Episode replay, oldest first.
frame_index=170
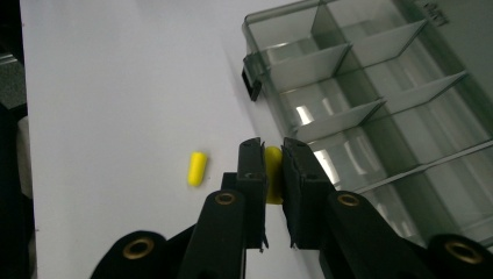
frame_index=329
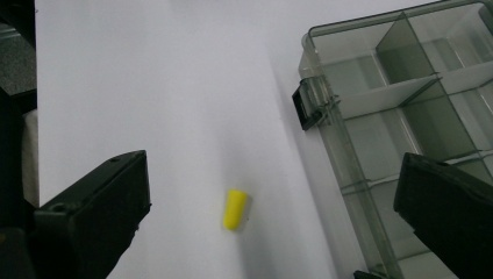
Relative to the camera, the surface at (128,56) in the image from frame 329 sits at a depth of 0.20 metres.
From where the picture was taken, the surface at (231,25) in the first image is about 0.24 metres away.
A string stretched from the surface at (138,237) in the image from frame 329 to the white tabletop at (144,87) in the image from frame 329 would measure 0.11 metres.
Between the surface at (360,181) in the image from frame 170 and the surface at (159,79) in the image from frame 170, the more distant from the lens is the surface at (159,79) in the image from frame 170.
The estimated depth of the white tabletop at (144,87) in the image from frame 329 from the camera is 0.19 metres.
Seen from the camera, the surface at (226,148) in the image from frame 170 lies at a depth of 0.20 metres.
